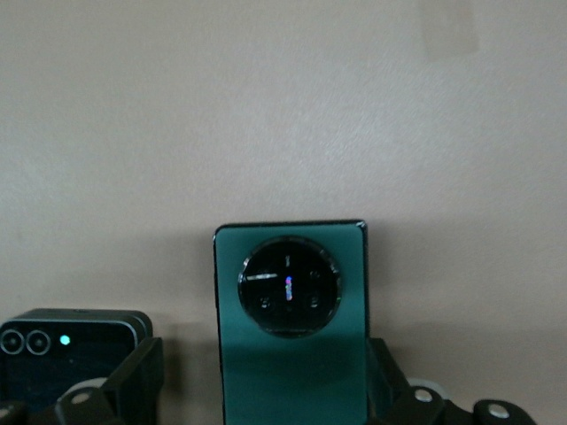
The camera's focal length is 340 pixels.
In 'from the camera, the green phone near (292, 354) is on the ___ of the small black phone near (75, 347)', which option is correct, right or left? -> right
A stop to keep the small black phone near (75, 347) from being dragged toward the gripper should go on which side of the small black phone near (75, 347), left or right, in the camera's view? -> right
